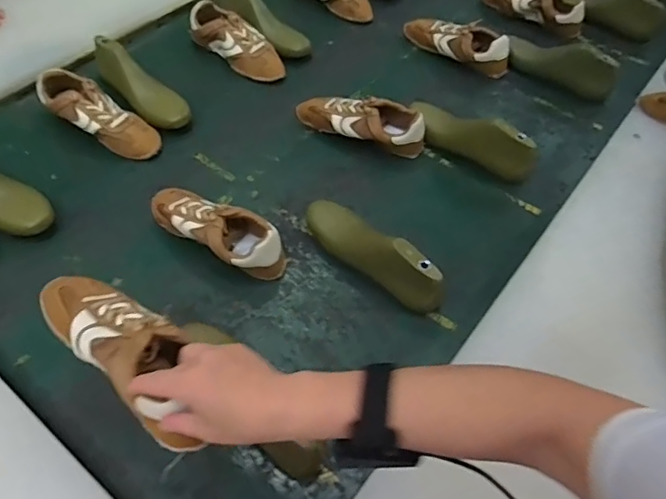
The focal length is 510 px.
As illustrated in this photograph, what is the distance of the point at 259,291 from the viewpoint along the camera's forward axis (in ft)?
2.321

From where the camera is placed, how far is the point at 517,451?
350 mm

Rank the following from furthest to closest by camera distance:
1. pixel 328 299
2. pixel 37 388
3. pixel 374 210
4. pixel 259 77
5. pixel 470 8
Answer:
pixel 470 8
pixel 259 77
pixel 374 210
pixel 328 299
pixel 37 388

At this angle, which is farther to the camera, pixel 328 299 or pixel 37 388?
pixel 328 299

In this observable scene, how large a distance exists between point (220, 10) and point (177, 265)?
0.565 m

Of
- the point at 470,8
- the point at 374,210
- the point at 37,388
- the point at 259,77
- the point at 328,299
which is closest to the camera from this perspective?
the point at 37,388

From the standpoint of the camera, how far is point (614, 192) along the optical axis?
2.378 feet

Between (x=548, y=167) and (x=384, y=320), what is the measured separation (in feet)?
1.418

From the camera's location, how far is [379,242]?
0.681m

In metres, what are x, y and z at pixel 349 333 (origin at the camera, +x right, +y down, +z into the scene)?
(0.022, 0.114, 0.694)

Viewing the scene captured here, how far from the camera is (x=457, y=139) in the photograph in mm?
883

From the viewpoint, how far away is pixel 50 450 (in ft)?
1.739

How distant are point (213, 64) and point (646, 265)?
81.9cm

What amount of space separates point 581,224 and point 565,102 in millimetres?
410

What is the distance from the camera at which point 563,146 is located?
0.955 m

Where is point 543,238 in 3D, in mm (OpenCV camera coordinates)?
(302, -15, 736)

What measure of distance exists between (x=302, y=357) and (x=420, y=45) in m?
0.738

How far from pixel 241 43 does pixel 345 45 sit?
22.5cm

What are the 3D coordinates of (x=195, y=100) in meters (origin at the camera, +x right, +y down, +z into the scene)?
(-0.255, -0.275, 0.948)

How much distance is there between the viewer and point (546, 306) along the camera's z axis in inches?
27.24

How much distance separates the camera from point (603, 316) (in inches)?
26.12

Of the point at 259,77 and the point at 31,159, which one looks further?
the point at 259,77
